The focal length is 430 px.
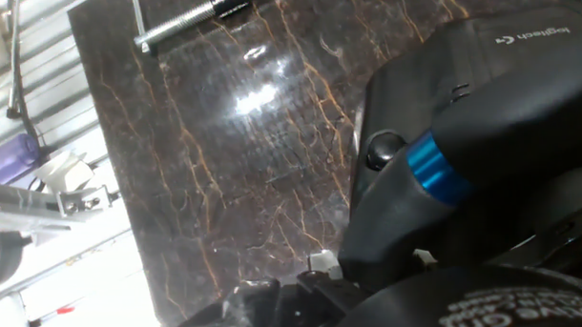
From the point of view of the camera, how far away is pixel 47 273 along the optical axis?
461 mm

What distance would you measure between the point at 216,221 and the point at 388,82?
0.214m

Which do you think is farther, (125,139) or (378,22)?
(125,139)

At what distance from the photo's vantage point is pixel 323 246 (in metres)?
0.395

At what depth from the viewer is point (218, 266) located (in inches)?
16.31

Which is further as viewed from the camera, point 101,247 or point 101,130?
point 101,130

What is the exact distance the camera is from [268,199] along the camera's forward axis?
16.46 inches

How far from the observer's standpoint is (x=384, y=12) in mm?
434

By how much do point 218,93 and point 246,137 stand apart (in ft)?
0.198

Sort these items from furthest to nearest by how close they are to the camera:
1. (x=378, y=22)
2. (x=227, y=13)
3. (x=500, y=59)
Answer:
1. (x=227, y=13)
2. (x=378, y=22)
3. (x=500, y=59)

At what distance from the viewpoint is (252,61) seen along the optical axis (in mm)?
459

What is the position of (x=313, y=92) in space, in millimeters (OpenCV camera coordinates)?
(23, -71, 433)

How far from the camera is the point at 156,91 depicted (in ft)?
1.571

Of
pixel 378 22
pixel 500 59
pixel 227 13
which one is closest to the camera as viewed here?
pixel 500 59

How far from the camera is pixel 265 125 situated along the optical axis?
0.437m

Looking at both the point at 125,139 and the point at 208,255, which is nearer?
the point at 208,255

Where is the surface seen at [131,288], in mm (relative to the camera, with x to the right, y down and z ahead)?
(-160, 125, 434)

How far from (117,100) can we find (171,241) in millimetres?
176

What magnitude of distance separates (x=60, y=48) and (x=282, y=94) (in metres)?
0.293

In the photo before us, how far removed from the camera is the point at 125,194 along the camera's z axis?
0.458 m

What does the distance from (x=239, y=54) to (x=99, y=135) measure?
0.180 metres

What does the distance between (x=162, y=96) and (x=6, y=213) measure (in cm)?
18.6

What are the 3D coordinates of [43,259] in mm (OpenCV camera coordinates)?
(-265, 103, 466)
